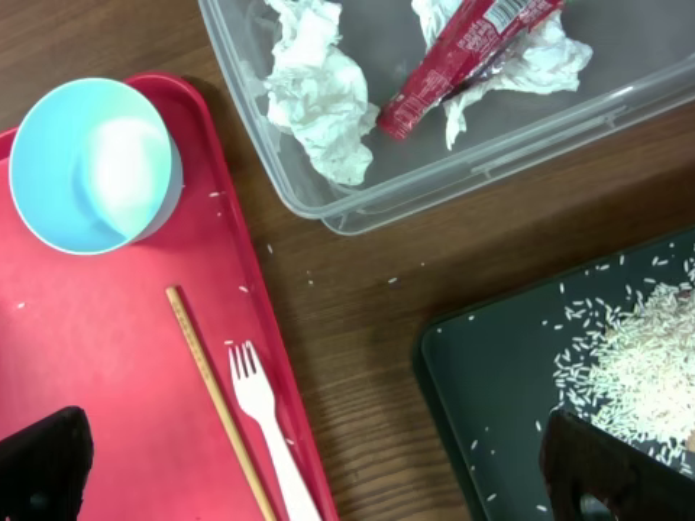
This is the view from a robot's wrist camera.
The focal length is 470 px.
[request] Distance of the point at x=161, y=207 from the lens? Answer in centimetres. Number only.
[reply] 29.9
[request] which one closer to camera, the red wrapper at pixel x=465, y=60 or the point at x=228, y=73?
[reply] point at x=228, y=73
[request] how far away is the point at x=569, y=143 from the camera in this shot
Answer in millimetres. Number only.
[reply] 323
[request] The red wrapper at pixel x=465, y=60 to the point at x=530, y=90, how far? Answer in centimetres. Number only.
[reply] 5.1
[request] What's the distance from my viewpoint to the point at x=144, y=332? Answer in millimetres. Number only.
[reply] 341
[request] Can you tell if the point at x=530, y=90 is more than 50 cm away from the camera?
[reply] No
